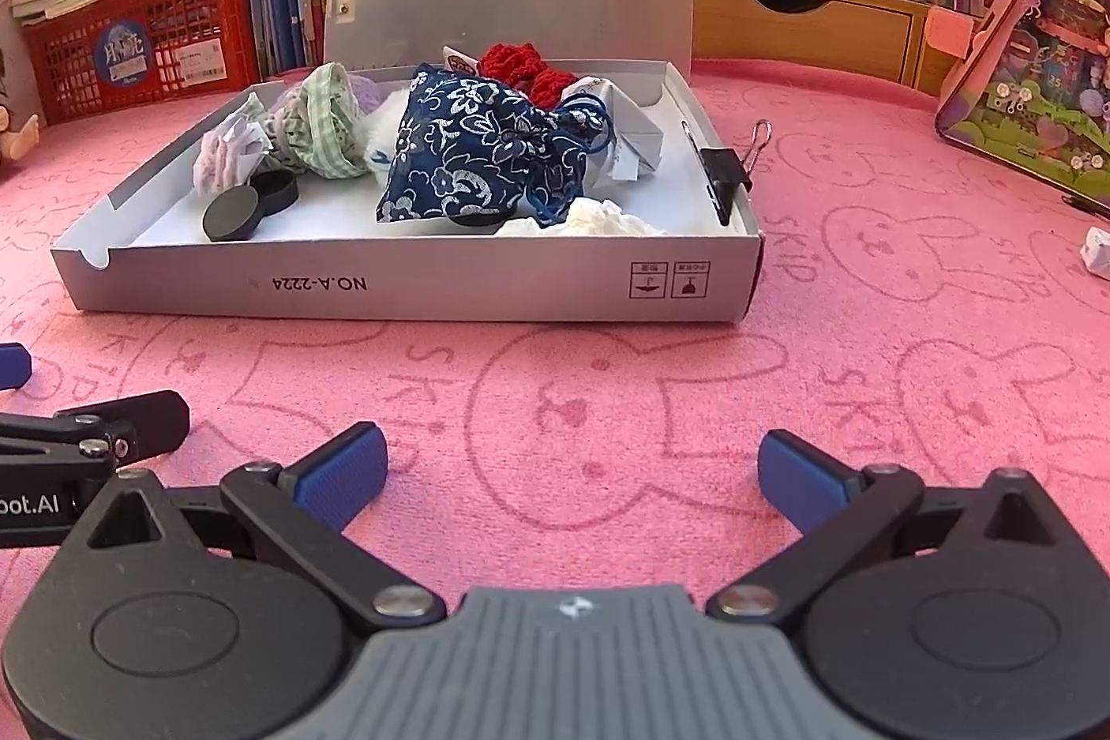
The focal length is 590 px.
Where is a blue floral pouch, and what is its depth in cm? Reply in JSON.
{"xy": [476, 149], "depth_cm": 22.3}
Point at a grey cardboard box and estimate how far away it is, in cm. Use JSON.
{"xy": [139, 253], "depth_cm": 18.2}
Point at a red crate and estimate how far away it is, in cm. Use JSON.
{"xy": [174, 35], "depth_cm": 45.8}
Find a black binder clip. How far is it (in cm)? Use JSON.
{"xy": [726, 170], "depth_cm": 22.4}
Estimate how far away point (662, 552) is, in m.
0.14
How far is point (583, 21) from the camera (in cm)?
43.5
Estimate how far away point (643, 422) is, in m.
0.17
